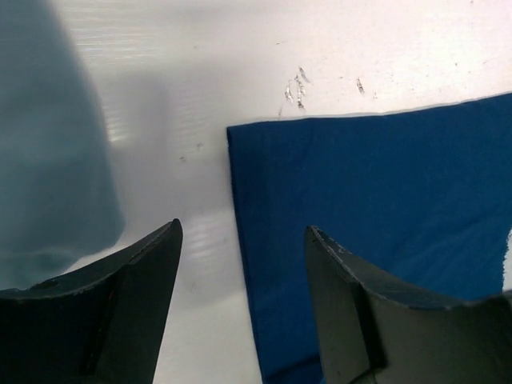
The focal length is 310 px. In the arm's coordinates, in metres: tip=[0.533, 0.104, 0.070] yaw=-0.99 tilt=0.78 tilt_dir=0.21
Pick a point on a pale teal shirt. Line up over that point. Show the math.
Pale teal shirt: at (48, 160)
Going straight down, the gripper lands at: (218, 209)
Offset right in the picture ≈ -0.090 m
Offset up in the picture ≈ 0.032 m
Picture right, in the arm's axes = (cos(yaw), sin(yaw)) = (cos(-0.99), sin(-0.99)) = (0.549, -0.836)
Picture up, in the arm's axes = (-sin(yaw), cos(yaw)) = (0.836, 0.549)
Move = offset right × picture right + offset up × picture up = -0.090 × (0.549, -0.836) + 0.032 × (0.836, 0.549) = (-0.023, 0.093) m
Target = tip + move = (0.533, 0.104) + (-0.023, 0.093) = (0.510, 0.197) m
Length of the move = √((-0.023)² + 0.093²) = 0.096 m
Lined up before the move (within 0.02 m)? 0.096 ≥ 0.02, so no
